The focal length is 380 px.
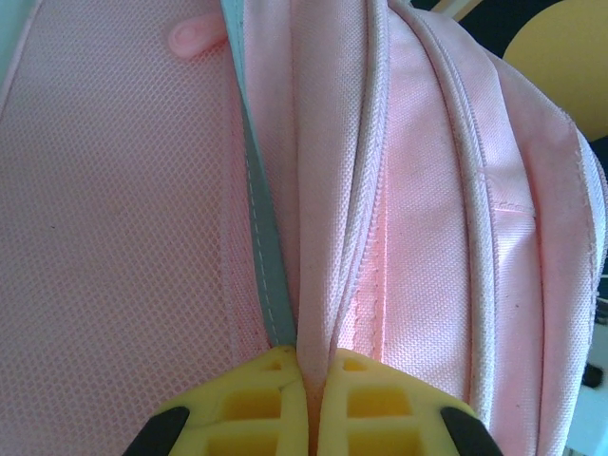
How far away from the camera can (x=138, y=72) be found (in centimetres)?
14.1

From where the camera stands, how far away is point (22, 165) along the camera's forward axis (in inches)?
5.43

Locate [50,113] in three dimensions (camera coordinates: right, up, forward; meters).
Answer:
(-0.095, 0.044, 0.141)

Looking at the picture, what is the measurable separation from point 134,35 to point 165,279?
0.097 meters

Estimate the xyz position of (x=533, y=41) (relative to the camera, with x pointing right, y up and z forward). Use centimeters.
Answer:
(30.3, 24.7, 48.7)

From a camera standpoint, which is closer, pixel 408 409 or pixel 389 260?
pixel 408 409

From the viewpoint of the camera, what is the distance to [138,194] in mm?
129

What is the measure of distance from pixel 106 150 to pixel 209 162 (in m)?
0.040

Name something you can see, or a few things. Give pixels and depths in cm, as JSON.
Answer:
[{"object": "pink backpack", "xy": [427, 191], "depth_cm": 13.4}]

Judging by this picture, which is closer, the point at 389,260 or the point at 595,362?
the point at 389,260

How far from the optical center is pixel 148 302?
12.1 centimetres

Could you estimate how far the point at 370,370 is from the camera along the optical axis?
0.077 m

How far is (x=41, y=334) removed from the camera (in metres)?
0.122

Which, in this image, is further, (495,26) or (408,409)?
(495,26)

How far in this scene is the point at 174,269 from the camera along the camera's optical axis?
12.2 centimetres

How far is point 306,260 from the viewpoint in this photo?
0.294 feet

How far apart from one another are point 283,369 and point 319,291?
19mm
